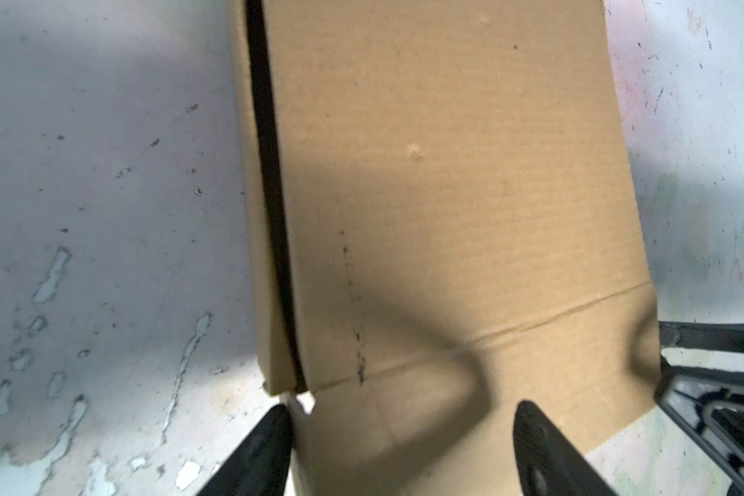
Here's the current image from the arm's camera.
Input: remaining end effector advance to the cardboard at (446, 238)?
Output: About 1.0 in.
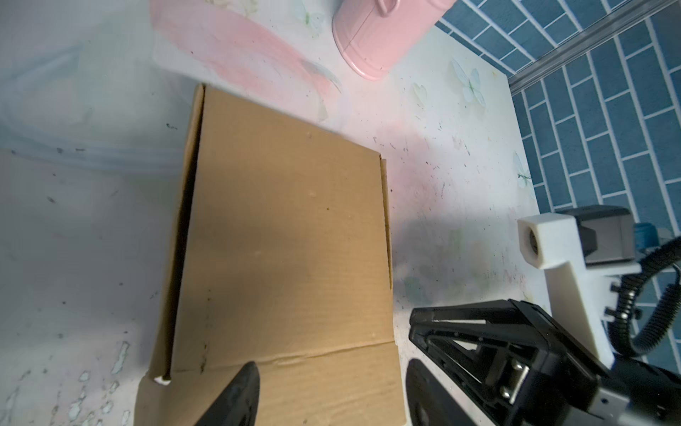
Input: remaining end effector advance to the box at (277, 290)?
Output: About 2.0 in.
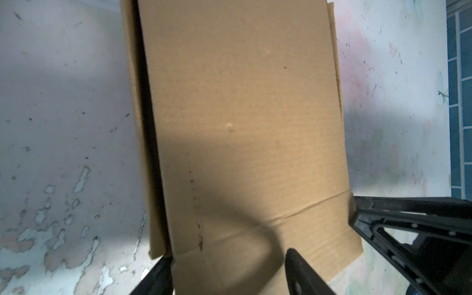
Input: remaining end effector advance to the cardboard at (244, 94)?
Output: About 1.4 in.
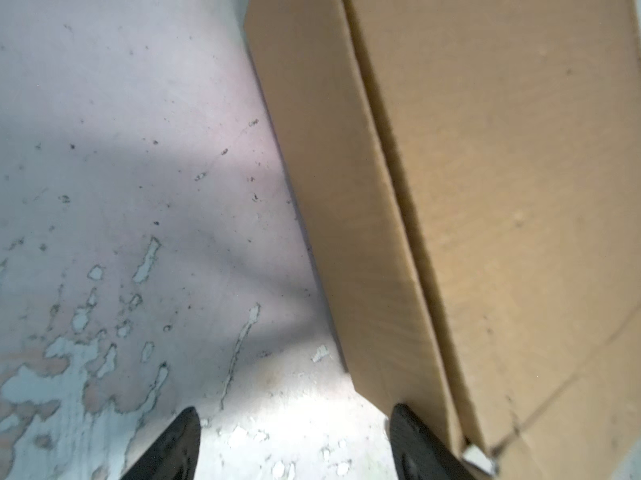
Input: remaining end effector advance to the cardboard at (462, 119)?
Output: About 1.0 in.
